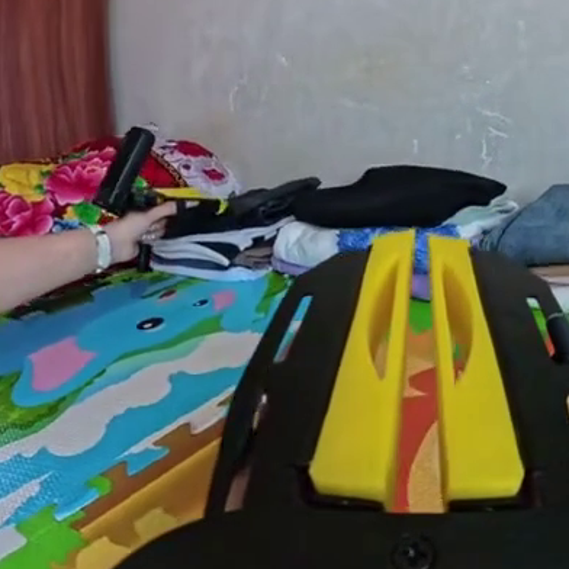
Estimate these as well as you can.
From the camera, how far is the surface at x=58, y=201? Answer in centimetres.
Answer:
121.6 cm
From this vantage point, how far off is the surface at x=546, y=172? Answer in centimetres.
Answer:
80.6 cm
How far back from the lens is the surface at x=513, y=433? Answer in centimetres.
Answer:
6.0 cm
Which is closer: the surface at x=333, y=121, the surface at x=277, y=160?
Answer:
the surface at x=333, y=121
